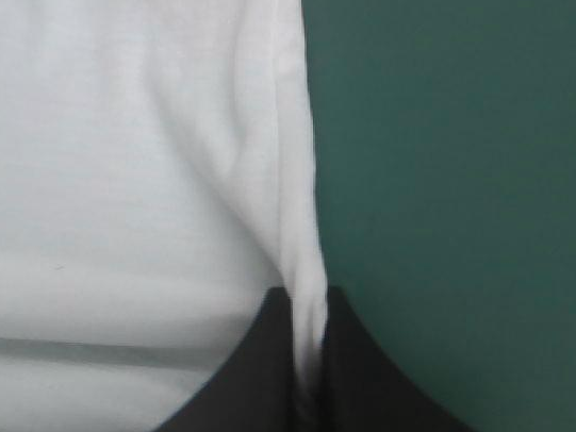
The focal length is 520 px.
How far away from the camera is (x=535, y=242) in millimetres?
186

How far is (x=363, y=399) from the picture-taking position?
0.076m

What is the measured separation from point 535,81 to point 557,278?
2.89 inches

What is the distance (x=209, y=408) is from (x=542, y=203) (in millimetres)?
155

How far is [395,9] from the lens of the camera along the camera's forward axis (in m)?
0.204

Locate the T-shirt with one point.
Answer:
(116,160)

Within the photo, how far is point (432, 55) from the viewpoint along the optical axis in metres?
0.200

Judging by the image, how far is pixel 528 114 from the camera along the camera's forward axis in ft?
0.637

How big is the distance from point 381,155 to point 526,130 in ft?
0.179

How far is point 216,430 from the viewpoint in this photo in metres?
0.069

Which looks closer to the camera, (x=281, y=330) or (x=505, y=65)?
(x=281, y=330)

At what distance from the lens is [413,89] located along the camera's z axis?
197 millimetres

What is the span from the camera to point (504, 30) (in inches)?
7.90

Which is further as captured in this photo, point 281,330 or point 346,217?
point 346,217

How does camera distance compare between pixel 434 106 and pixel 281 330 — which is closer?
pixel 281 330

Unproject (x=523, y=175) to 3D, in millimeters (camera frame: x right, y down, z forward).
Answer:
(85, -15, 190)

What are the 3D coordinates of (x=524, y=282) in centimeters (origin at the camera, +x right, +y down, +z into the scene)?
(8.1, 2.3, 18.3)

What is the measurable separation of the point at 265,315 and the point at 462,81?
137mm
